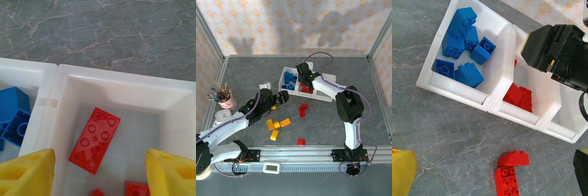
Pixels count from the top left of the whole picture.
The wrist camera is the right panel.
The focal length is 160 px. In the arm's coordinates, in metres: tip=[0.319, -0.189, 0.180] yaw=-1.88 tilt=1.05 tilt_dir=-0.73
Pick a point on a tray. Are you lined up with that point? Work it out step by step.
Tray: at (485, 103)
Going straight down, the gripper lands at: (424, 169)
Error right in the image ~ 0.071 m
Error up in the image ~ 0.100 m
Image right, in the arm's axes = (cos(yaw), sin(yaw)) = (cos(-1.88), sin(-1.88)) = (-0.304, -0.953)
Image up, in the arm's axes = (-sin(yaw), cos(yaw)) = (0.953, -0.304)
Move = error right * image right + error up * image up = 0.071 * (-0.304, -0.953) + 0.100 * (0.953, -0.304) = (0.074, -0.098) m
New position = tip + move = (0.319, -0.189) + (0.074, -0.098) = (0.393, -0.287) m
Distance to move = sqrt(0.074**2 + (-0.098)**2) = 0.123 m
Lined up (within 0.02 m)? 0.123 >= 0.02, so no
